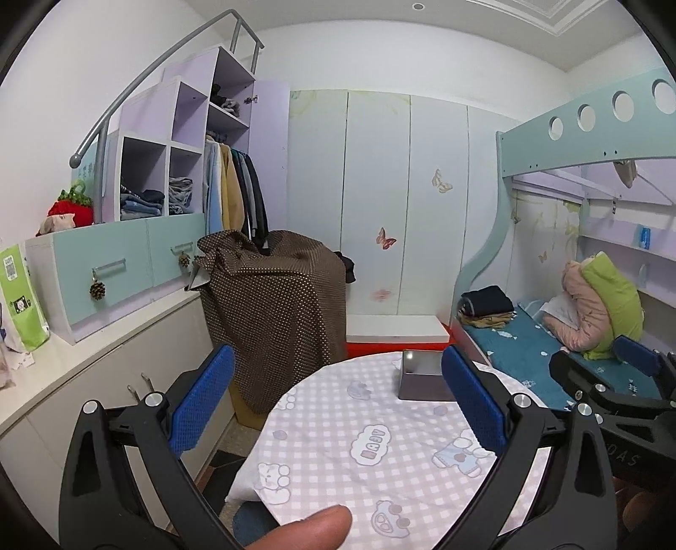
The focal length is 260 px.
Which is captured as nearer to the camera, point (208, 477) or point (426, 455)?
point (426, 455)

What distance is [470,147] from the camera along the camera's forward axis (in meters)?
1.37

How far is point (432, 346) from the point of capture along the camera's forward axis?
133.0cm

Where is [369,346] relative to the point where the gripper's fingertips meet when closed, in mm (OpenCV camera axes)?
(168, 367, 1232)

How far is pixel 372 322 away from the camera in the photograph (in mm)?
1547

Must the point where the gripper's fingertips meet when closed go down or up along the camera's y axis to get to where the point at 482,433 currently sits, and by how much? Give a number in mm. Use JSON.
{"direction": "down", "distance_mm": 20}

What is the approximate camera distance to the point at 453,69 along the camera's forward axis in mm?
1237

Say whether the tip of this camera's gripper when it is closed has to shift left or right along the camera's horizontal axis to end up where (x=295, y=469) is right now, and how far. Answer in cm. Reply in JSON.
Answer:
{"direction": "left", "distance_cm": 6.3}

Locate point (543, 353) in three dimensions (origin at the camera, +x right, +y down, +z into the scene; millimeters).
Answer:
(1054, 419, 979)

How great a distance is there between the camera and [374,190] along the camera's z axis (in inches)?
59.08

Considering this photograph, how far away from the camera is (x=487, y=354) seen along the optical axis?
108.0cm

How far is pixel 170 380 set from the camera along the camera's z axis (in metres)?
0.67

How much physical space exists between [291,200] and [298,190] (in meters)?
0.08

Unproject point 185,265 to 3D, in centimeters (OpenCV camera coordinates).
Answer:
(-59.0, -2.7, 87.4)

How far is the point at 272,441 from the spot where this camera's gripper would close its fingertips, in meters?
0.34

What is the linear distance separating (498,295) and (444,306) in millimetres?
381

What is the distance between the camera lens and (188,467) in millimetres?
666

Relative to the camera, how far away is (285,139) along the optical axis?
1.41m

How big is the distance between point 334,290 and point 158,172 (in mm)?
877

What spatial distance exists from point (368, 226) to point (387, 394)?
119.9 centimetres

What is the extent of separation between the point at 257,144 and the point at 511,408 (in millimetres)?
1655

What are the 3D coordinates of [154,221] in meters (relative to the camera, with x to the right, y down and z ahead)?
(-0.627, -0.173, 0.712)

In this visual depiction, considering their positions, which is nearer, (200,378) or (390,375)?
(200,378)

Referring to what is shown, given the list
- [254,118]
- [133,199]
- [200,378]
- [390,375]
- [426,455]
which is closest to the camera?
[200,378]

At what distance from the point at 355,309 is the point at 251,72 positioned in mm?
1756

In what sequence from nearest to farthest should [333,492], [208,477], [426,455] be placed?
[333,492]
[426,455]
[208,477]

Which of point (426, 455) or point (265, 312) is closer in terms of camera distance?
point (426, 455)
